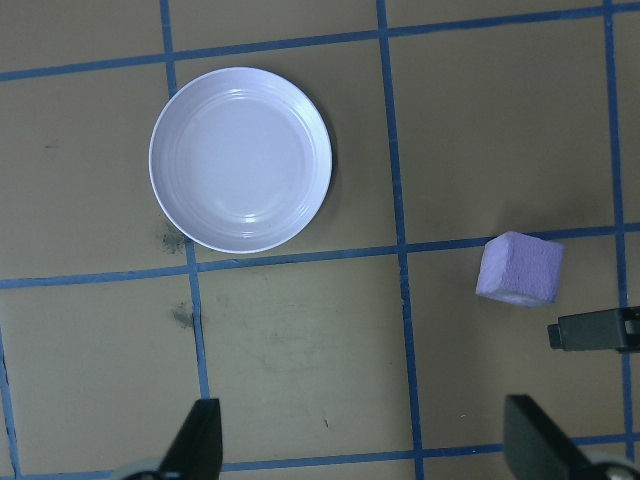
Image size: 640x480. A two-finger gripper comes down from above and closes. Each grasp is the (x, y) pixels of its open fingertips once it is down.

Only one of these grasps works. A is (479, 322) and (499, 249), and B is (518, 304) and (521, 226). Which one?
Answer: B

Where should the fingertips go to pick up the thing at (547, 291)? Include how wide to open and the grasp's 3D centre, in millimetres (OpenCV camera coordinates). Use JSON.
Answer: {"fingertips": [[502, 307], [532, 227]], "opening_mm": 88, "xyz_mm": [199, 32, 480]}

